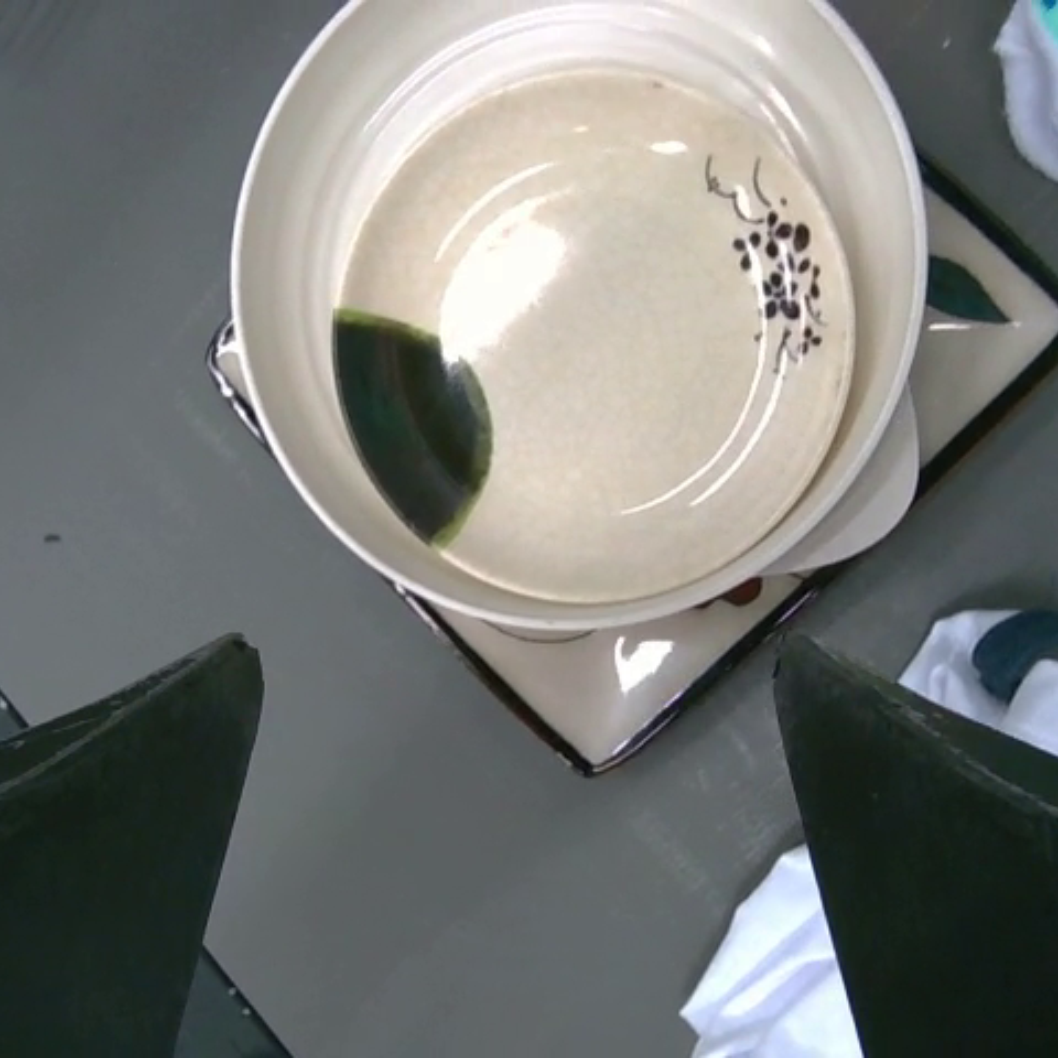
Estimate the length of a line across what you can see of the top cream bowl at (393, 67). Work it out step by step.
Actual size: about 19.6 cm
Opposite edges: (234, 315), (920, 315)
Apparent size = 920 - 234 = 686 px
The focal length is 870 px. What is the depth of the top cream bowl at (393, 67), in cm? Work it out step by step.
Distance from the camera = focal length * actual size / apparent size = 870 * 19.6 / 686 = 24.9 cm
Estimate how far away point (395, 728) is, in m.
0.324
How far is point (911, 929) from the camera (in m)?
0.097
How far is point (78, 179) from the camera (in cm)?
34.3
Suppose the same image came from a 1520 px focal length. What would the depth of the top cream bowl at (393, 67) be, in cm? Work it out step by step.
Distance from the camera = focal length * actual size / apparent size = 1520 * 19.6 / 686 = 43.4 cm
